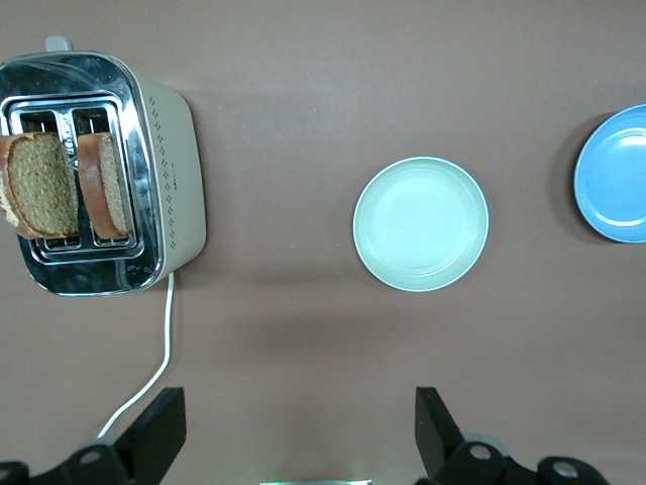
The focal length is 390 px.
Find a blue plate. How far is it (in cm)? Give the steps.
Location: (611, 166)
Edge pixels: (610, 118), (610, 237)
Apparent size = 237 − 118 = 119 px
Physical size ≈ 17.2 cm
Depth = focal length × physical size ÷ apparent size = 390 × 17.2 ÷ 119 = 56.4 cm
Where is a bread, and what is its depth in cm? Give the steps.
Location: (38, 202)
Edge pixels: (36, 132), (40, 237)
Apparent size = √((40 − 36)² + (237 − 132)²) = 105 px
Physical size ≈ 10.4 cm
Depth = focal length × physical size ÷ apparent size = 390 × 10.4 ÷ 105 = 38.6 cm
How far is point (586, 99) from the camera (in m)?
0.564
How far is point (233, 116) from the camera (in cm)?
56.5
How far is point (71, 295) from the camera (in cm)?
42.3
